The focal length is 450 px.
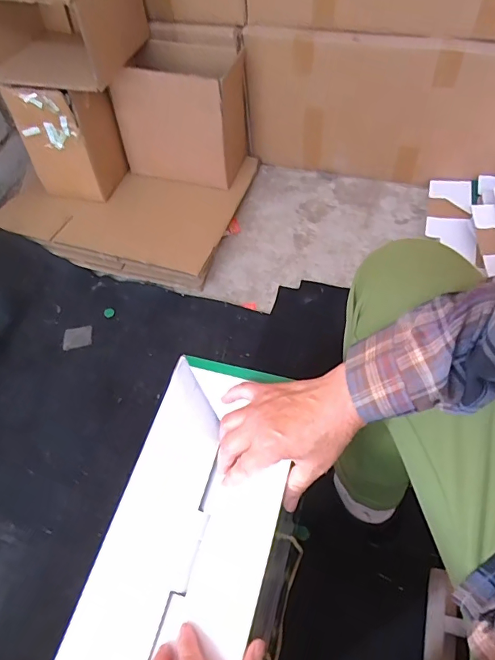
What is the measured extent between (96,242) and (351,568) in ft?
2.524

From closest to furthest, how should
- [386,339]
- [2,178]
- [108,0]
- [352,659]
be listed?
[386,339], [352,659], [108,0], [2,178]

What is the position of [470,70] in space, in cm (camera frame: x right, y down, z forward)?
(42.6, -49.7, 86.5)

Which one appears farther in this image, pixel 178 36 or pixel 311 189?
pixel 311 189

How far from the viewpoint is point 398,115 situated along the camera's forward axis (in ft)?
3.132

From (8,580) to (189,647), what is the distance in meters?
0.493

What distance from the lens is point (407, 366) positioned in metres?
0.353

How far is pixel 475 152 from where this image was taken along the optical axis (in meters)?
0.987

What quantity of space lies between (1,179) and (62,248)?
429mm

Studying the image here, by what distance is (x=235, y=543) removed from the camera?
41.5 cm

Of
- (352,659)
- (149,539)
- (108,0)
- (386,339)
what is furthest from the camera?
(108,0)

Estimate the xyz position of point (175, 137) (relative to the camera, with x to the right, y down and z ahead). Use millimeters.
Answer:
(-158, -425, 998)

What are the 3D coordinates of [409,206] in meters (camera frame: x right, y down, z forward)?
(0.382, -0.291, 1.066)

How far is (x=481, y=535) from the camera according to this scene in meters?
0.389

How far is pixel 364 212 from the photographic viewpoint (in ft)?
3.502

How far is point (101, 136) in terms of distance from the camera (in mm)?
985

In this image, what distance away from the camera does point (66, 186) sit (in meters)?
1.046

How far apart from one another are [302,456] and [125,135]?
90.4 centimetres

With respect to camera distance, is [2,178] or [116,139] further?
[2,178]

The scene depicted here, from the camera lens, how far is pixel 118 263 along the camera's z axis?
0.956 metres

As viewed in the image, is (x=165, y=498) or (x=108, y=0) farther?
(x=108, y=0)

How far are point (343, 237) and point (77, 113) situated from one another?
24.10 inches

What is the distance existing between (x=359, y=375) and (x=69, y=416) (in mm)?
627
